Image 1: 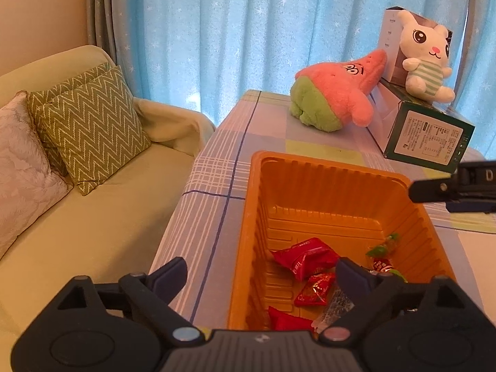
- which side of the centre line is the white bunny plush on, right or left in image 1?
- Right
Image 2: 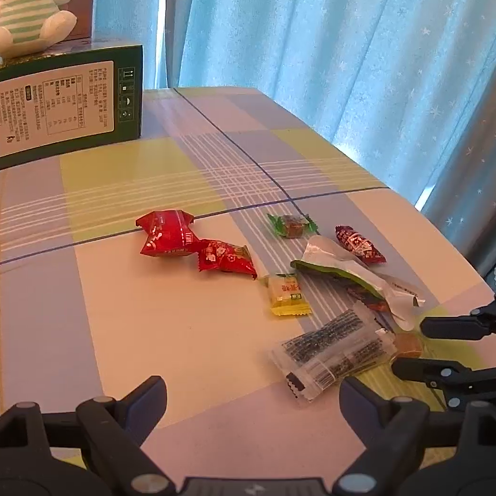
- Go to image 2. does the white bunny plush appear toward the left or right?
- Left
